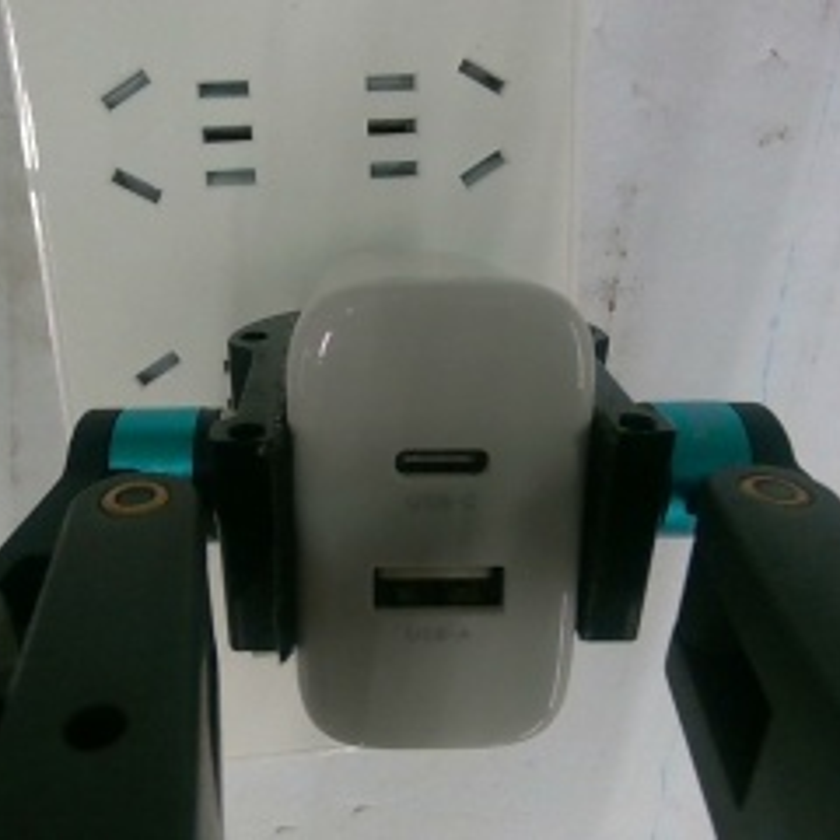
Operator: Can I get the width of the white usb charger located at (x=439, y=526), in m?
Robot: around 0.029 meters
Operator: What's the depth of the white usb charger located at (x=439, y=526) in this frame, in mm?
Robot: around 79 millimeters
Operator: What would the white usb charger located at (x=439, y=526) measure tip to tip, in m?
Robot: around 0.052 meters
